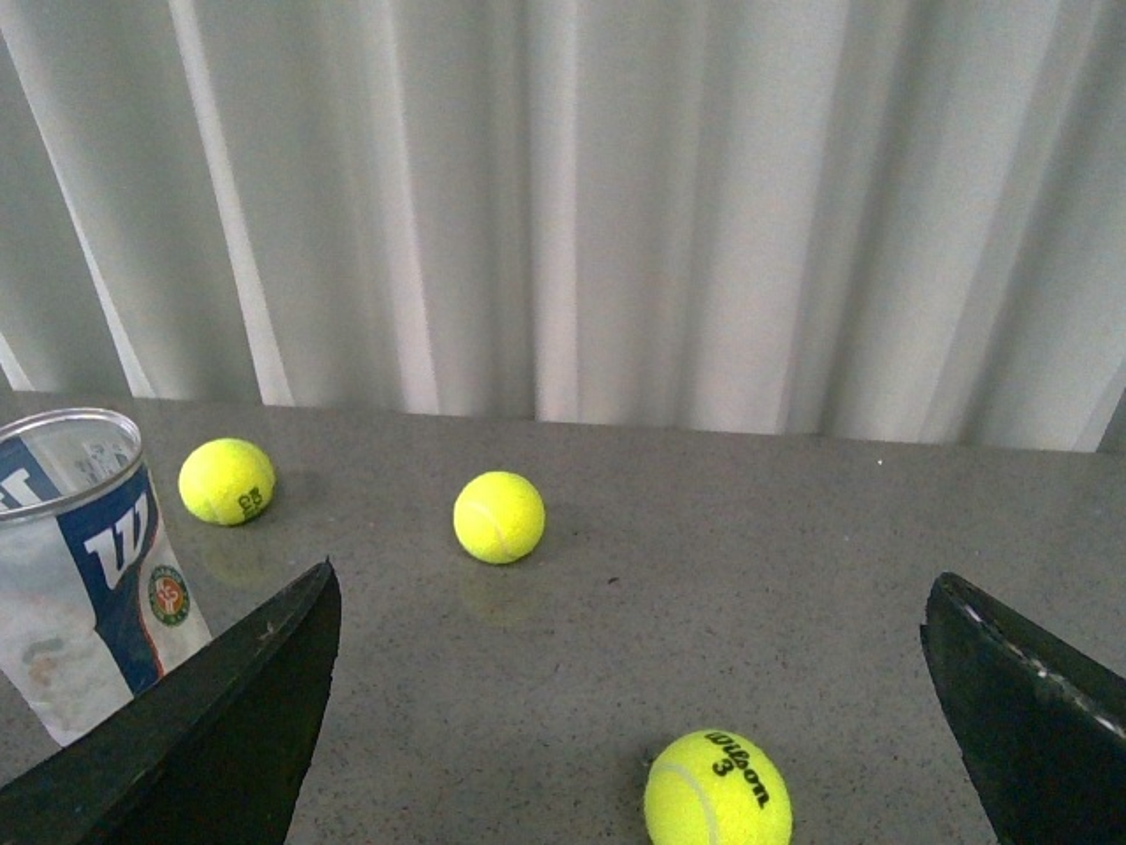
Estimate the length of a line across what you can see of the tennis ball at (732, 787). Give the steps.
True span ≈ 6.4 cm
Edge pixels: (646, 787), (785, 787)
Apparent span = 785 - 646 = 139 px
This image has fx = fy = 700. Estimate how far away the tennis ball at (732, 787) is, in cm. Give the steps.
Depth = focal length · true span / apparent span = 700 · 6.4 / 139 = 32.2 cm
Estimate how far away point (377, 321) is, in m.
0.716
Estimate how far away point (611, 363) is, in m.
0.699
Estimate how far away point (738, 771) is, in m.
0.316
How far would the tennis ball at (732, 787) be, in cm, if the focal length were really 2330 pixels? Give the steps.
Depth = focal length · true span / apparent span = 2330 · 6.4 / 139 = 107.3 cm
